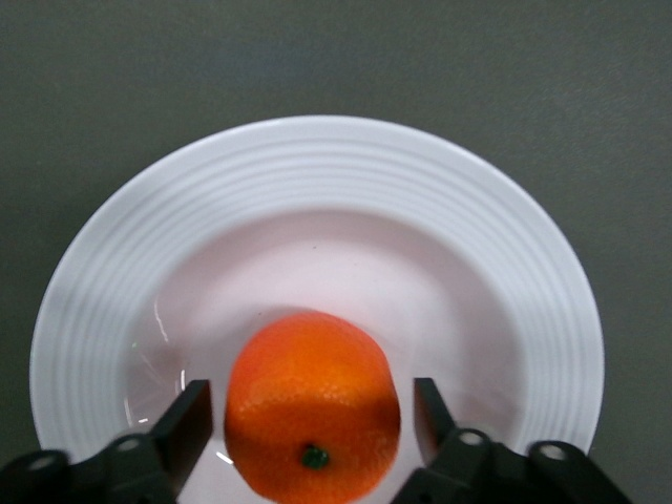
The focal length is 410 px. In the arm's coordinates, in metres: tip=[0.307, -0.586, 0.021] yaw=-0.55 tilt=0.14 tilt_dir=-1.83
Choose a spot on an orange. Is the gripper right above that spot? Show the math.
Orange: at (312, 405)
Going straight down, the gripper lands at: (313, 410)
Gap right in the picture ≈ 0.000 m
Gap up in the picture ≈ 0.022 m
Picture right, in the arm's axes = (cos(yaw), sin(yaw)) = (cos(-0.55), sin(-0.55)) = (0.853, -0.523)
Picture up, in the arm's axes = (-sin(yaw), cos(yaw)) = (0.523, 0.853)
Move = gap right × picture right + gap up × picture up = 0.000 × (0.853, -0.523) + 0.022 × (0.523, 0.853) = (0.012, 0.019) m
Goal = tip + move = (0.307, -0.586) + (0.012, 0.019) = (0.319, -0.567) m
Distance to move = √(0.012² + 0.019²) = 0.022 m
Lined up (within 0.02 m)? 0.022 ≥ 0.02, so no
